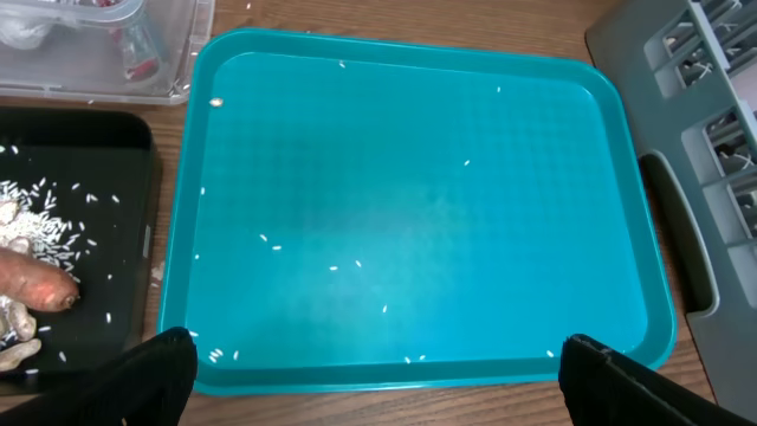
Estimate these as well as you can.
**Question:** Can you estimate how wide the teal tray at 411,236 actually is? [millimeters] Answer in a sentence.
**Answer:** The teal tray at 411,236 is roughly 411 mm across.

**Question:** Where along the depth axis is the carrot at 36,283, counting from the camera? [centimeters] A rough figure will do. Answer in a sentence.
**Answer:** In this image, the depth of the carrot at 36,283 is roughly 24 cm.

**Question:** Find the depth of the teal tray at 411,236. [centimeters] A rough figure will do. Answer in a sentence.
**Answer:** Relative to the camera, the teal tray at 411,236 sits at a depth of 32 cm.

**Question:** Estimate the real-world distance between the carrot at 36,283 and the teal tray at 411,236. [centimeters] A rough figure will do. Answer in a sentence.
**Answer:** The segment joining the carrot at 36,283 and the teal tray at 411,236 has a length of 26 cm.

